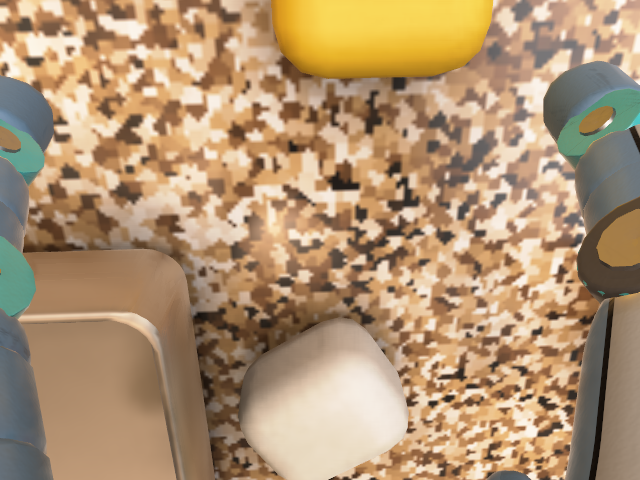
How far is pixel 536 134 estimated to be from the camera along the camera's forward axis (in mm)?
145

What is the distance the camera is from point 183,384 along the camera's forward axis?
0.473 ft

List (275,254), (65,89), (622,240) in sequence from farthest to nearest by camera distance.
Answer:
(275,254) > (65,89) > (622,240)

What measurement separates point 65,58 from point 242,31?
4.3 cm

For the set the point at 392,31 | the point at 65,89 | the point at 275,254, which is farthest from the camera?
the point at 275,254

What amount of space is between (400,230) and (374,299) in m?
0.02

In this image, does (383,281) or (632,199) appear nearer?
(632,199)

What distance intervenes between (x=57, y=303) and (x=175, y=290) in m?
0.03

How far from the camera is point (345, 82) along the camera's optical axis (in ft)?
0.45

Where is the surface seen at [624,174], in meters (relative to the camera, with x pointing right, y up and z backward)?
(0.039, 0.008, -0.070)

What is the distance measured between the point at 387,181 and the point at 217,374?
0.08 meters

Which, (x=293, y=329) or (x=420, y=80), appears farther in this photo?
(x=293, y=329)

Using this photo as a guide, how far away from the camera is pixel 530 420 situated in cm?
19.1

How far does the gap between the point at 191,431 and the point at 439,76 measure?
0.12 meters

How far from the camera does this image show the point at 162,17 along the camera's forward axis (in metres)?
0.13

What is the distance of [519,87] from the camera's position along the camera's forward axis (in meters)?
0.14

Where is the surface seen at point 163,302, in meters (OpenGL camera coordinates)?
(-0.038, -0.015, -0.133)

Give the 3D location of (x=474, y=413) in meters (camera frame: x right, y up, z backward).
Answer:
(0.053, -0.060, -0.188)

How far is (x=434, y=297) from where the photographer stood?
0.17 metres

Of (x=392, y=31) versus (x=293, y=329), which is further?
(x=293, y=329)

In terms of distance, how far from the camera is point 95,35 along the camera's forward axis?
0.426ft

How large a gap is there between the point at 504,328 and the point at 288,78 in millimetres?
102

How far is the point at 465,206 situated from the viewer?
15.4 cm
